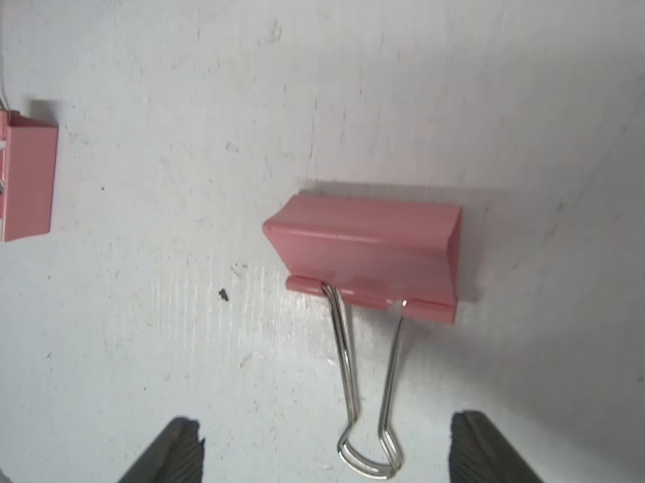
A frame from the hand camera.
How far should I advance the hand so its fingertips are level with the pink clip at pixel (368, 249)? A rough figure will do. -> approx. 2 centimeters
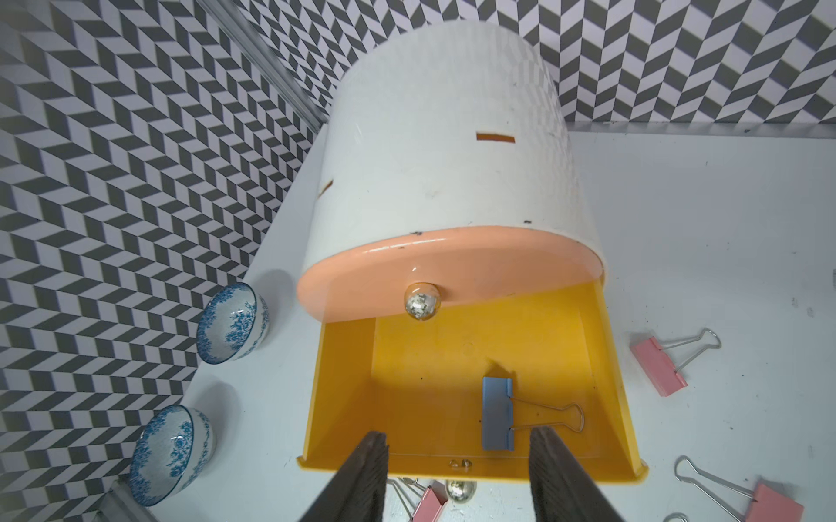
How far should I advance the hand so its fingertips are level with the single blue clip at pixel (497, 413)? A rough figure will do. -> approx. 11 centimeters
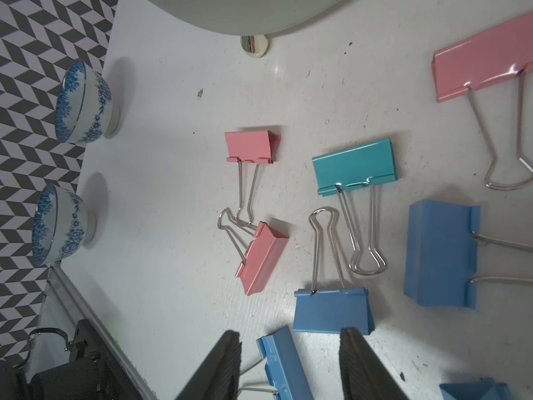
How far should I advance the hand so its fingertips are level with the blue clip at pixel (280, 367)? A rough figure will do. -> approx. 3 centimeters
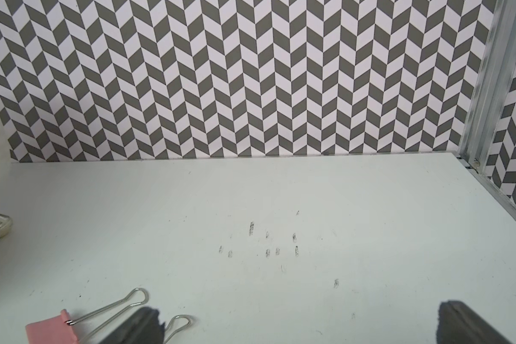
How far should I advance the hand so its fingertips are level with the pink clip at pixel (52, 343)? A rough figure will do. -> approx. 7 centimeters
